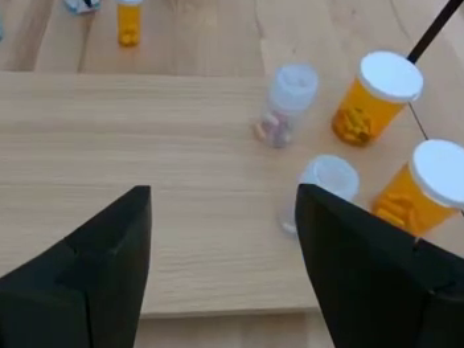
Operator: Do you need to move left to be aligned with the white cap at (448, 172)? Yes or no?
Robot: No
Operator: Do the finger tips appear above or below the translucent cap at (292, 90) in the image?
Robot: The finger tips appear below the translucent cap at (292, 90) in the image.
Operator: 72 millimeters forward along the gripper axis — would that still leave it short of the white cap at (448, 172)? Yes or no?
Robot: Yes
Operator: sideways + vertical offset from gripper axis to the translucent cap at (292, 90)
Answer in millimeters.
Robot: It's 65 millimeters to the right and 23 millimeters down.
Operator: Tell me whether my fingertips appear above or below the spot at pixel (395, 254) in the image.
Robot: In the image, the fingertips are above the spot at pixel (395, 254).
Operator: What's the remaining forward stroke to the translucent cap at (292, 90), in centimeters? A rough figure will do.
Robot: 19 centimeters in the pointing direction.
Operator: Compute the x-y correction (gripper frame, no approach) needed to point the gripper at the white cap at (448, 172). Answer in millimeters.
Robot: The sideways and vertical offset from the gripper's axis to the white cap at (448, 172) is 149 millimeters to the right and 59 millimeters down.
